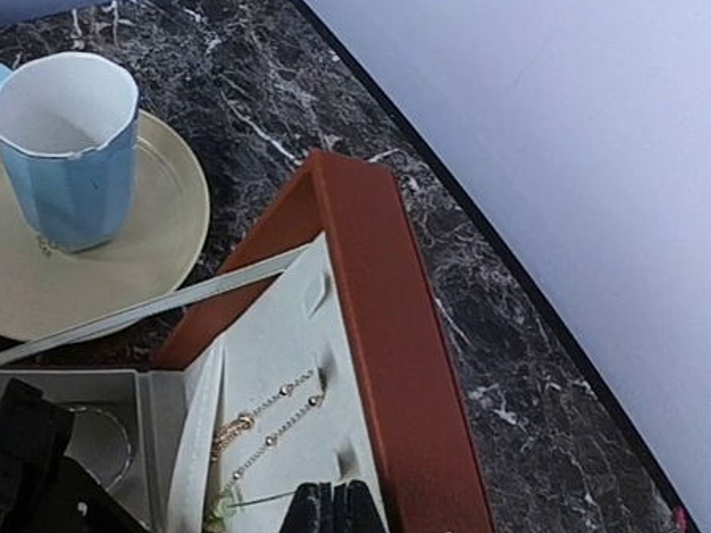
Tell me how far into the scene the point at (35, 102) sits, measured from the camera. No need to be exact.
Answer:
Approximately 27 cm
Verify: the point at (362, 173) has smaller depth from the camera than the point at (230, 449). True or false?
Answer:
True
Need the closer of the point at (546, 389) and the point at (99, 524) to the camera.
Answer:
The point at (99, 524)
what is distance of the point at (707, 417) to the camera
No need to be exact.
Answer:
Approximately 36 cm
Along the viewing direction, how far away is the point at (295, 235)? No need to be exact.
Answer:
Approximately 17 cm
